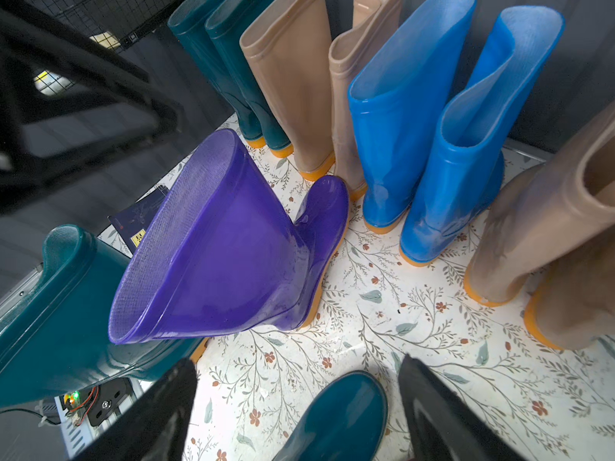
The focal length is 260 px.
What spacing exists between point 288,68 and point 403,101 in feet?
0.64

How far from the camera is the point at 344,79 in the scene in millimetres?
263

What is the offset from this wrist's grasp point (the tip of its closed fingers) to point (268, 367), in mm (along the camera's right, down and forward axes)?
(-58, 144, 296)

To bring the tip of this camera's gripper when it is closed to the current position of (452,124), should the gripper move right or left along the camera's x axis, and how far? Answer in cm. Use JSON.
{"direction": "right", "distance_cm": 10.8}

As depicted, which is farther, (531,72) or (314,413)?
(314,413)

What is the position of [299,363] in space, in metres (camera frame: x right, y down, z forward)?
(-0.013, 0.184, 0.386)

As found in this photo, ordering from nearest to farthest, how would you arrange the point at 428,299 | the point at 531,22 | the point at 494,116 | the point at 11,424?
the point at 494,116
the point at 531,22
the point at 428,299
the point at 11,424

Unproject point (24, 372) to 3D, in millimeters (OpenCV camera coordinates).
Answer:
(-237, 111, 211)

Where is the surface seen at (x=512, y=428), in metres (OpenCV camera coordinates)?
(0.238, 0.215, 0.312)

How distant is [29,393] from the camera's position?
8.79 inches

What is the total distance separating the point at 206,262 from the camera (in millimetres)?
184

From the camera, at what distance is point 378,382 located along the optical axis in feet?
1.07

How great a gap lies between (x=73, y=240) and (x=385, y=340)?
37.8cm

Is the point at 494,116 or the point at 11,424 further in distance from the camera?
the point at 11,424

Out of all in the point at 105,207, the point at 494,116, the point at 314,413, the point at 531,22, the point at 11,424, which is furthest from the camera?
the point at 105,207

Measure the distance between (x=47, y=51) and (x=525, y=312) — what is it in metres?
0.49

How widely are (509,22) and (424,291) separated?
305 mm

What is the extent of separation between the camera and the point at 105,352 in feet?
0.88

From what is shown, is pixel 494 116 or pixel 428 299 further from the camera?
pixel 428 299

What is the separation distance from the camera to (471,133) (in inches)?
7.41

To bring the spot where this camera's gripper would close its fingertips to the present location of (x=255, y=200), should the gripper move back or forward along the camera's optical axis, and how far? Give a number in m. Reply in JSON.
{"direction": "forward", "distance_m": 0.114}

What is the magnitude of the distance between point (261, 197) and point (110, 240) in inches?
21.04

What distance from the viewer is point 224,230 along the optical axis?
0.19 metres

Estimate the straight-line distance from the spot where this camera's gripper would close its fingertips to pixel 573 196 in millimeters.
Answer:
185

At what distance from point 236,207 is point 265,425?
315mm

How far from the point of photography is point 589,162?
17.2cm

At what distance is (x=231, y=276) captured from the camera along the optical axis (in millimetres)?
212
